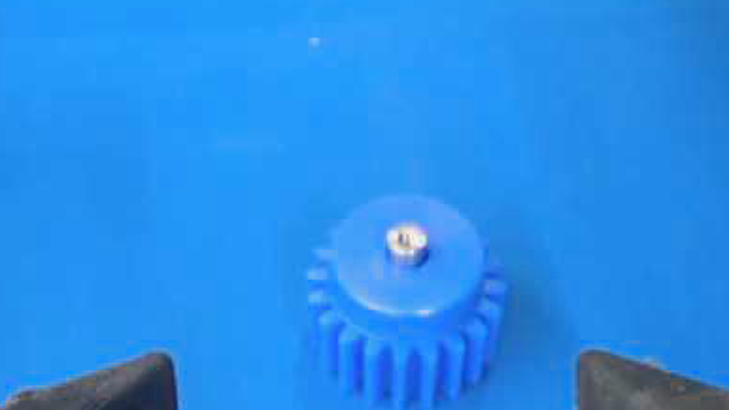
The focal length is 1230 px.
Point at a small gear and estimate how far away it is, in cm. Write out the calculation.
Position in the image: (405, 290)
Endpoints: (407, 195), (407, 405)
Span in the image = 405 - 195 = 210 px
Physical span ≈ 6.9 cm
Depth = focal length · physical span / span in the image = 1230 · 6.9 / 210 = 40.4 cm
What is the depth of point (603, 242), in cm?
45.2
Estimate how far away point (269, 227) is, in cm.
45.2
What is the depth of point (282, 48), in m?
0.51
